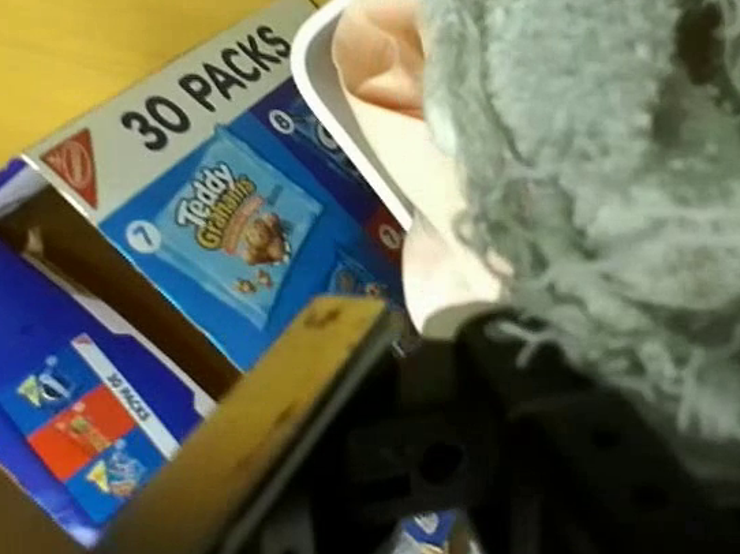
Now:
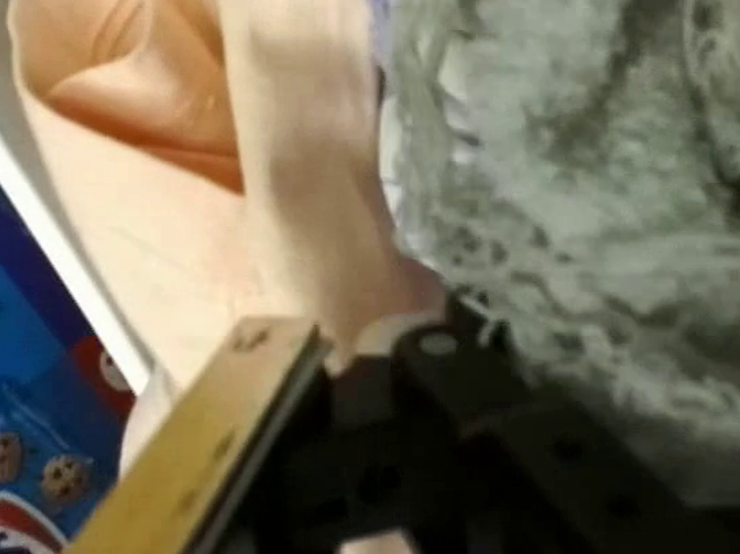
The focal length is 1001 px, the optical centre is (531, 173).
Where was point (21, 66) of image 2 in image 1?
[343, 80]
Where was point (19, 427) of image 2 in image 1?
[349, 269]
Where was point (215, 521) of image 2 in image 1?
on the gripper
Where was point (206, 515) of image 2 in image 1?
on the gripper
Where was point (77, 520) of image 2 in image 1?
on the gripper
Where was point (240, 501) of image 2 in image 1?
on the gripper
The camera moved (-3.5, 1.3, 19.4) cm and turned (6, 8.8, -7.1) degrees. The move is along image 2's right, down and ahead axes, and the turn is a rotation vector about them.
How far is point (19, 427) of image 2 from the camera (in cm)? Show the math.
Same point in image 1: (349, 269)
Lens distortion: small
Corrected for the turn = (349, 269) rotated by (-6, -8.8, 7.1) degrees = (162, 348)
Shift in x = 162 − 19 = 143 px
Pixels from centre = 162 − 531 = -369 px
Depth = (focal length × move right − pixels from centre × move ahead) / shift = (1001 × (-3.5) − (-369) × 19.4) / 143 = (-3503.5 − (-7158.6)) / 143 = 3655.1 / 143 = 25.6 cm
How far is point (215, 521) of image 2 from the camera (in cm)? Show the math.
Same point in image 1: it moves with the camera, so can't triangulate
Depth by eye ≈ 9.1 cm
